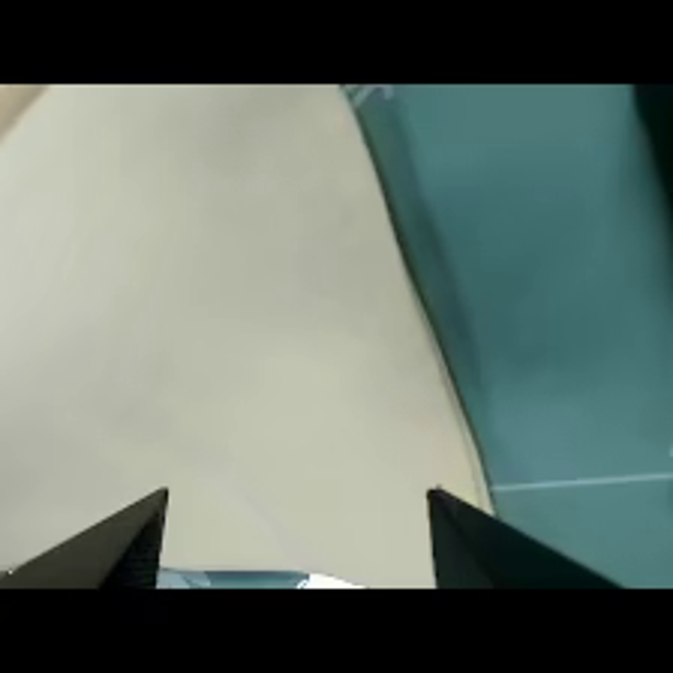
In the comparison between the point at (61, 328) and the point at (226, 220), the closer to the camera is the point at (226, 220).
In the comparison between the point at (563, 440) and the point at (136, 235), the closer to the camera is the point at (563, 440).
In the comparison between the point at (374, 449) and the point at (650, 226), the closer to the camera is the point at (650, 226).
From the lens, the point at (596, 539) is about 20 centimetres away.
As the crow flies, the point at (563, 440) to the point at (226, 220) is 13 centimetres.
